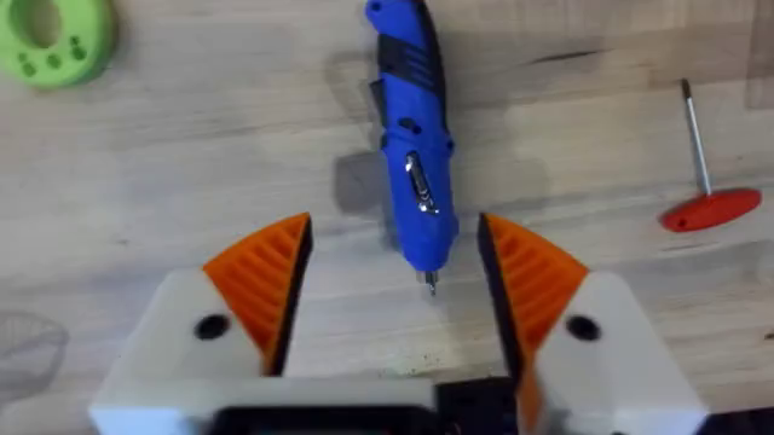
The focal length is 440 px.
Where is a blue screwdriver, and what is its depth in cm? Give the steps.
Pixel: (409, 86)
Endpoints: (382, 150), (451, 140)
Size in the image = √((451 - 382)² + (150 - 140)²) = 70 px
Physical size ≈ 5.2 cm
Distance from the camera = focal length · physical size / size in the image = 440 · 5.2 / 70 = 32.7 cm
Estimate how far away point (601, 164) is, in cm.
36.9
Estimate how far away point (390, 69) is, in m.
0.313
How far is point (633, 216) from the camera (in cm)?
38.0
